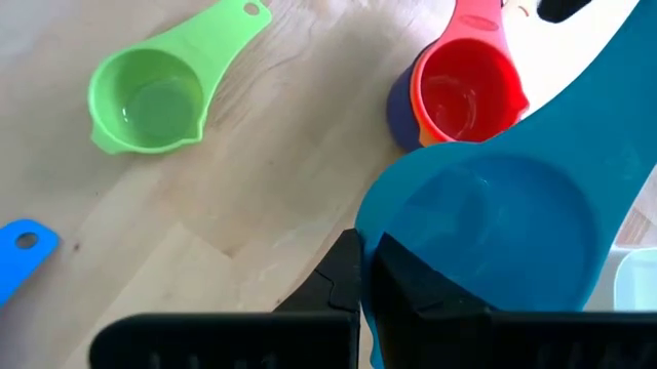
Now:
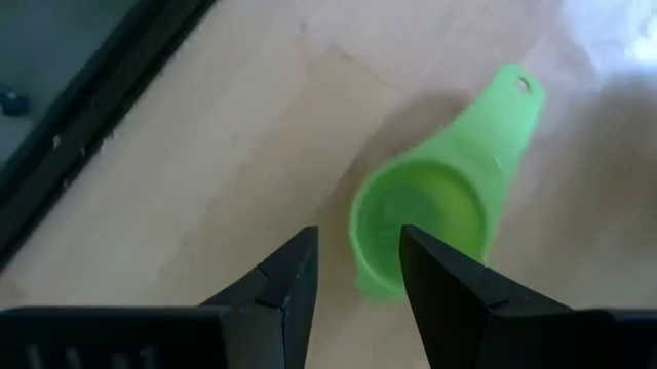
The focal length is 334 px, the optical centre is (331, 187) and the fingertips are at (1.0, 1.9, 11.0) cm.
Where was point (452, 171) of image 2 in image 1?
[179, 61]
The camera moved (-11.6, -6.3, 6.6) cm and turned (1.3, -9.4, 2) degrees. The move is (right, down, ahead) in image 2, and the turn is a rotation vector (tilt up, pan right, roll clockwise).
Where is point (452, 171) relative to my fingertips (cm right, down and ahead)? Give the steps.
Same point in image 1: (179, 61)
Lens distortion: small
Corrected for the turn = (179, 61) rotated by (-1.3, 9.4, -2) degrees = (238, 81)
Parallax in x = 238 - 452 = -214 px
Pixels from centre = 238 - 331 = -93 px
Depth = (focal length × move right - pixels from centre × move ahead) / parallax = (334 × (-11.6) - (-93) × 6.6) / (-214) = (-3874.4 - (-613.8)) / (-214) = -3260.6 / (-214) = 15.2 cm
Right of the camera = (x - centre x) × depth / focal length = (452 - 331) × 15.2 / 334 = 5.5 cm
Down from the camera = (y - centre y) × depth / focal length = (171 - 187) × 15.2 / 334 = -0.7 cm
Offset = (right, down, depth) - fingertips = (5.5, -0.7, 15.2) - (1.0, 1.9, 11.0) = (4.5, -2.6, 4.2) cm
Would the fingertips close on that exact spot? no
